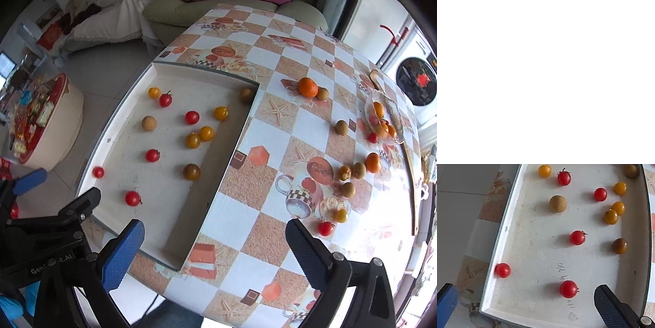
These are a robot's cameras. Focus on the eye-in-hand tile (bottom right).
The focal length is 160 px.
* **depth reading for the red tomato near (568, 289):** 7.4in.
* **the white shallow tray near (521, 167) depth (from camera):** 9.5in.
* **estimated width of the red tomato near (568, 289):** 0.9in.
